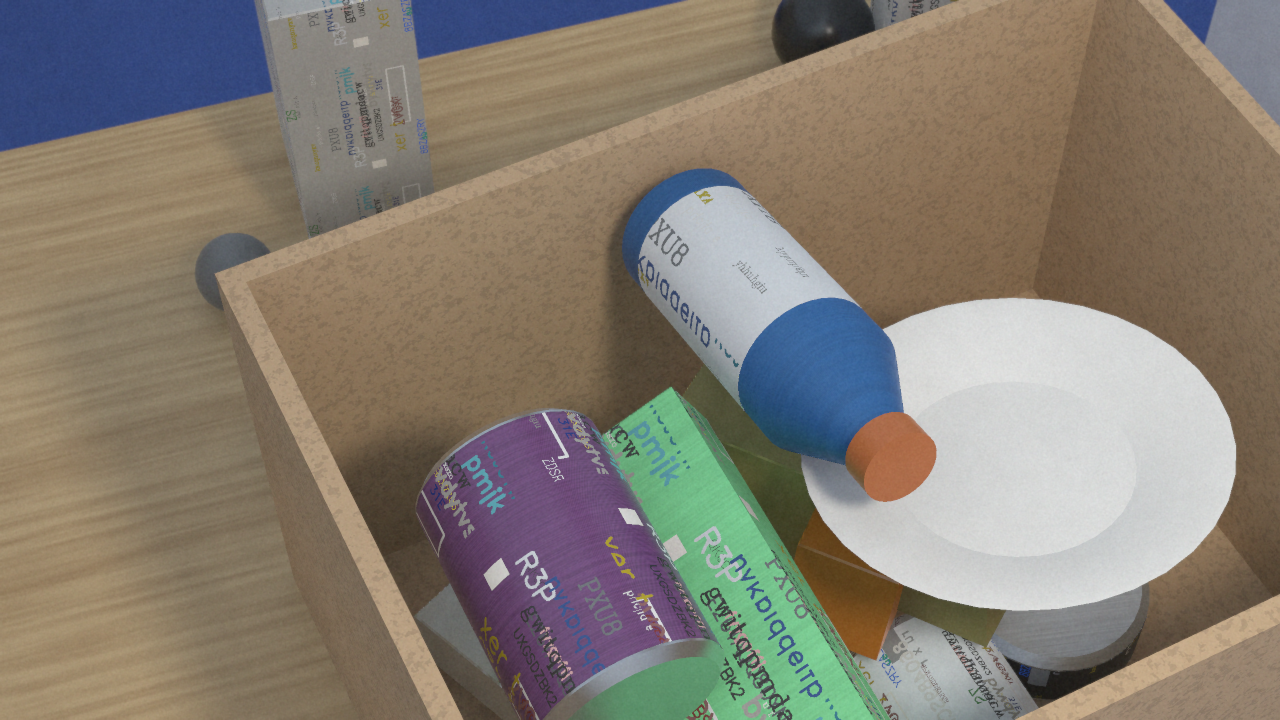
the plate at (x=1040, y=458) depth estimate = 81.6 cm
closer to viewer the bottle at (x=776, y=330) vs the ball at (x=817, y=26) = the bottle
the can at (x=565, y=574) depth from viewpoint = 73.0 cm
